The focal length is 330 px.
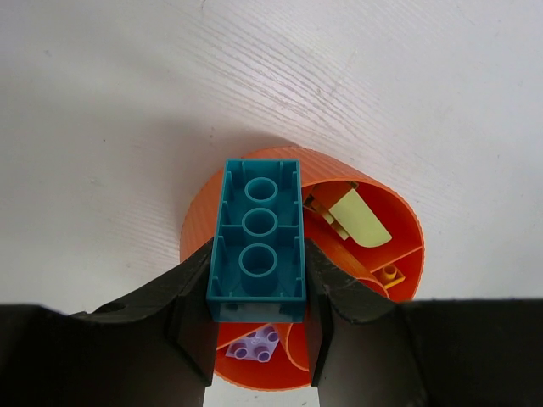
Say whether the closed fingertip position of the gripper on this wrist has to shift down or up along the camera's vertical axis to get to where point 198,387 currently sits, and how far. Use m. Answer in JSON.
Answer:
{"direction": "down", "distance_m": 0.036}

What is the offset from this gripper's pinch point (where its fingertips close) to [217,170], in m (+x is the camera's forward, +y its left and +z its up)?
(0.091, 0.035, 0.044)

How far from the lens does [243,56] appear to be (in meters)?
0.216

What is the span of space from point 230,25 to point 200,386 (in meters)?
0.199

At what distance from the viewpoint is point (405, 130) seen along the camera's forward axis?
0.282 metres

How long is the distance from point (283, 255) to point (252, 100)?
0.140 m

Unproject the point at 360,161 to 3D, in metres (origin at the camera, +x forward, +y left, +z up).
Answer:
(0.280, -0.073, 0.039)

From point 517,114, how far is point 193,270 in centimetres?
35.8

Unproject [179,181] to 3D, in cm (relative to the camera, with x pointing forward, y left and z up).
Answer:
(23.5, 6.7, 1.9)

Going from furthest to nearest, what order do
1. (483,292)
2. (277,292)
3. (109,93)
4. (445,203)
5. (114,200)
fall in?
(483,292) → (445,203) → (114,200) → (109,93) → (277,292)

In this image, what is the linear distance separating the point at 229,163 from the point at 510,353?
126 mm

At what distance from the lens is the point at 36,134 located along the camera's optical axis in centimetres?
19.5

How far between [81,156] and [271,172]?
13.6 centimetres

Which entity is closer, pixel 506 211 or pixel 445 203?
pixel 445 203

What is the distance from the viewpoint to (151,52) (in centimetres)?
19.8

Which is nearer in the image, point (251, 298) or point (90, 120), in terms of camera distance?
point (251, 298)

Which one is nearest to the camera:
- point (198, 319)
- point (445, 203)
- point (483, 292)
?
point (198, 319)

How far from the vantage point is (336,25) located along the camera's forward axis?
0.747ft

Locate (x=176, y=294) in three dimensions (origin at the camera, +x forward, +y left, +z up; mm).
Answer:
(84, 25, -22)

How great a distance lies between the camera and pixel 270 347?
0.726ft

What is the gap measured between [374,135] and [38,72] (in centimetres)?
23.4

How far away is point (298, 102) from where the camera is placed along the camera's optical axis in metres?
0.241

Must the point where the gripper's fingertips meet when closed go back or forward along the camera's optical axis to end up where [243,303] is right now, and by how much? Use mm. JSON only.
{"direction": "back", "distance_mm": 42}

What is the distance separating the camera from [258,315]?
114 mm

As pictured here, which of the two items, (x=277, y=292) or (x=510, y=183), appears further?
(x=510, y=183)

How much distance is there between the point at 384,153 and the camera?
0.285 m

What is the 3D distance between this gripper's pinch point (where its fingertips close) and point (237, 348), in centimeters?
9.6
